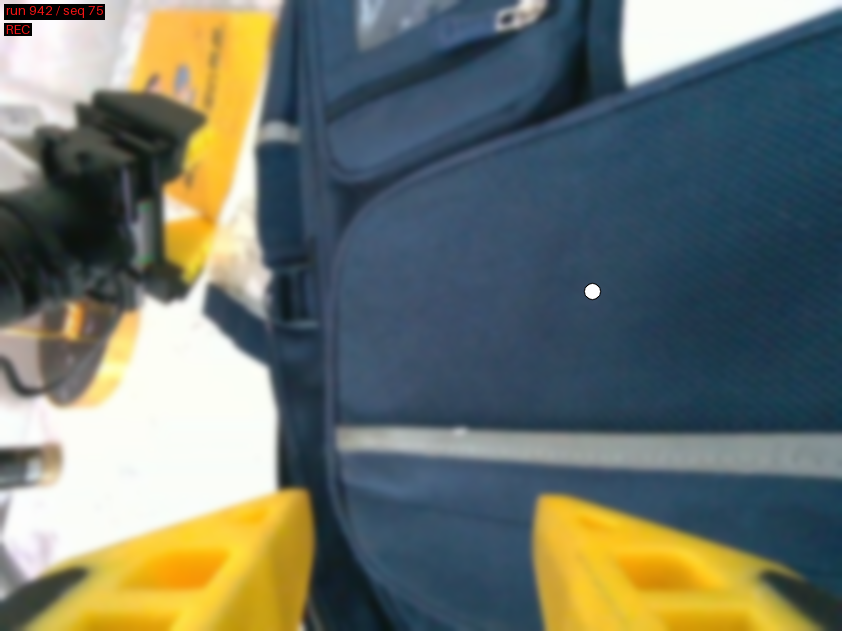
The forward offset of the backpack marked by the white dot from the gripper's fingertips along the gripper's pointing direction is 2.9 inches.
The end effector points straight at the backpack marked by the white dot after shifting 1.9 inches right and 0.6 inches up.
